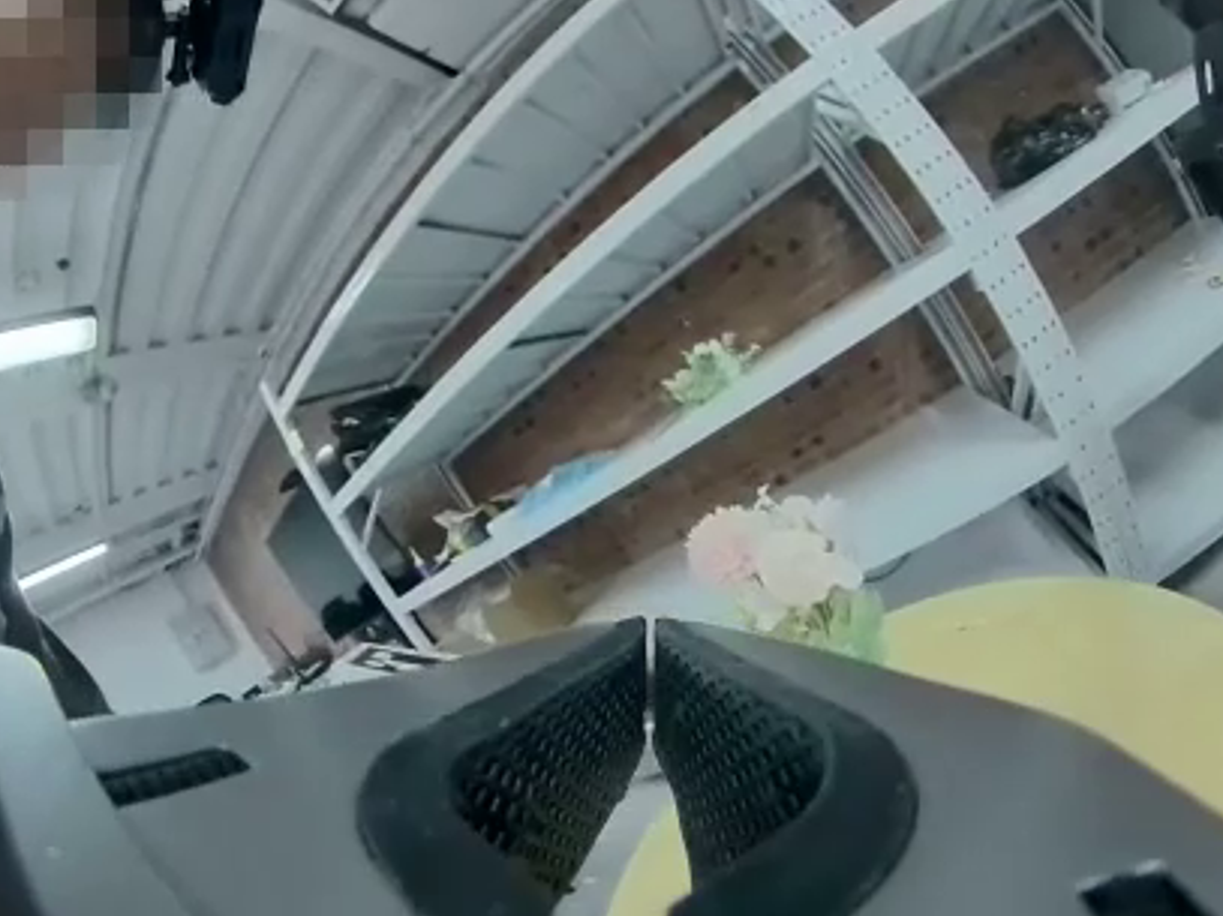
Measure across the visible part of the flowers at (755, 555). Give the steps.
Physical span ≈ 11.2 cm
Edges: (685, 539), (864, 581)
Span in the image = √((864 − 685)² + (581 − 539)²) = 184 px
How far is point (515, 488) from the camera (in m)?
1.889
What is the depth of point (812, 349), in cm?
80.6
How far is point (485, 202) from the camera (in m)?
1.208
